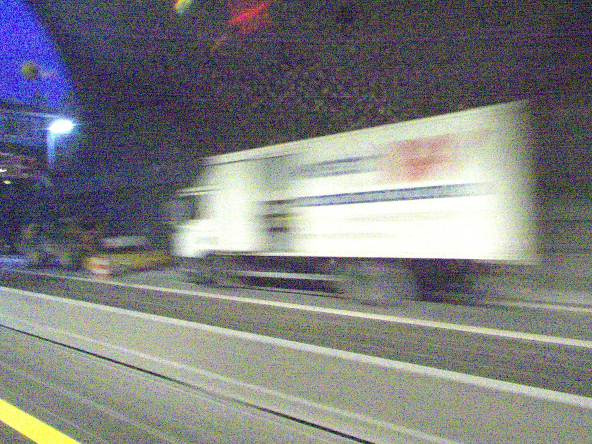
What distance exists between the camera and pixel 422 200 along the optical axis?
619 centimetres

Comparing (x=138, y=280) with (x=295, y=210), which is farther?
(x=138, y=280)

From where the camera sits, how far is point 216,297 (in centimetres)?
819

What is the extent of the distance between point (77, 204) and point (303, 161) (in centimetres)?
1227

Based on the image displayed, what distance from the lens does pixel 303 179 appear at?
755 centimetres

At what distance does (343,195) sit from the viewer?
7.06 meters

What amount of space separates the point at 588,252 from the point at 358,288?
503 centimetres

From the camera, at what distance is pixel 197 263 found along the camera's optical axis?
32.2ft

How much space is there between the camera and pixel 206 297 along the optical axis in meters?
8.17

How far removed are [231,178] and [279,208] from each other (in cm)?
138

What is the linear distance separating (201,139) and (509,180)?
33.5ft

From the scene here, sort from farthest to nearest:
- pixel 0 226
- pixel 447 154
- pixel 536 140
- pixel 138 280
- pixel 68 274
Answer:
pixel 0 226 > pixel 68 274 > pixel 138 280 > pixel 536 140 > pixel 447 154

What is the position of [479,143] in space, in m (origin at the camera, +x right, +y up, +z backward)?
(2.80, 1.15, -5.64)

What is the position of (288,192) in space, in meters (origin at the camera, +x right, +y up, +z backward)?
(-0.14, 0.58, -7.80)

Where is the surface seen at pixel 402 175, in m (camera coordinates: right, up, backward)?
(1.80, 0.75, -6.34)

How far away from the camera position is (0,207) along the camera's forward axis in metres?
25.9

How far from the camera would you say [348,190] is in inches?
277

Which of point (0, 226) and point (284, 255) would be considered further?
point (0, 226)

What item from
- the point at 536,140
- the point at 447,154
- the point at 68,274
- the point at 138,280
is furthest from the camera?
the point at 68,274

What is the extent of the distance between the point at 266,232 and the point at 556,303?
5.74m

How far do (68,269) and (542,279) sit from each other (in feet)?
48.5

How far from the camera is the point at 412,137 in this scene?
6231 millimetres

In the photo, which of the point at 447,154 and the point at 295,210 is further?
the point at 295,210
